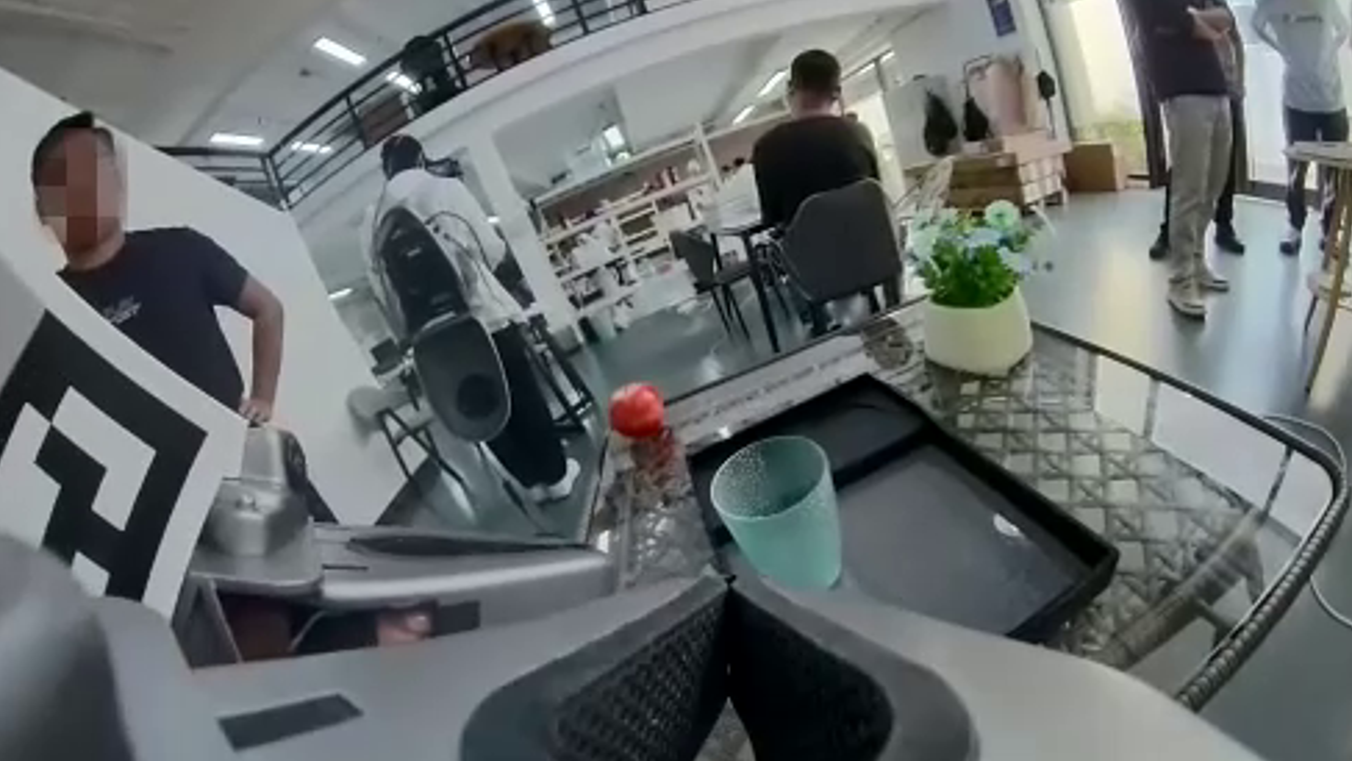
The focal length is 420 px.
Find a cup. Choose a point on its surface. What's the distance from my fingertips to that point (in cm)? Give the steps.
Where the fingertips would meet: at (702, 568), depth ≈ 10.7 cm
Cup: at (770, 490), depth ≈ 29.0 cm
Forward = object depth - fingertip depth = 29.0 - 10.7 = 18.3 cm
Right of the fingertips ≈ 3.7 cm
Down from the fingertips ≈ 3.1 cm
Distance = sqrt(forward^2 + right^2 + down^2) = sqrt(18.3^2 + 3.7^2 + 3.1^2) = 18.9 cm
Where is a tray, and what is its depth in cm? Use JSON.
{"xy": [942, 534], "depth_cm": 27.3}
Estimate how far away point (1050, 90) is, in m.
2.80
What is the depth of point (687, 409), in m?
0.63
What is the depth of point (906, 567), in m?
0.26
